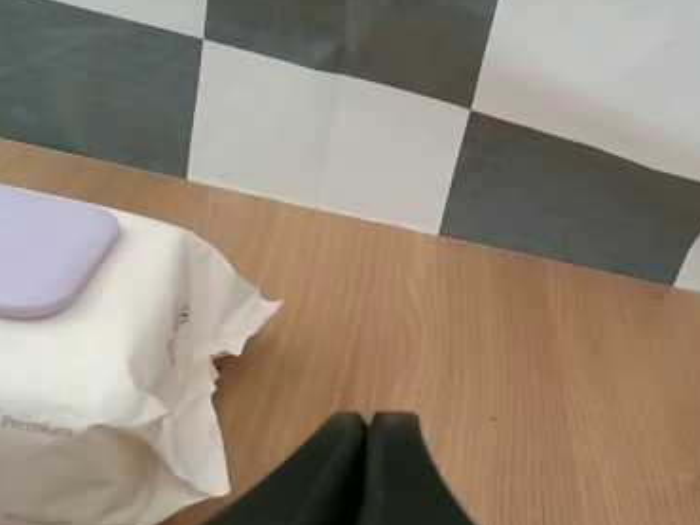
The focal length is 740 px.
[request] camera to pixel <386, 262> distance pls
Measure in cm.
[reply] It's about 42.0 cm away.
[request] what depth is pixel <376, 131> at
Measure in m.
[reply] I'd say 0.425 m.
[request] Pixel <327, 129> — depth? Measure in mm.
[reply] 430 mm, roughly.
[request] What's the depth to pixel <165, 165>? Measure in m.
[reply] That's 0.455 m.
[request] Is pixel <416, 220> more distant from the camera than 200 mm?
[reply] yes
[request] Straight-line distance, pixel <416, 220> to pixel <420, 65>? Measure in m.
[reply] I get 0.099 m.
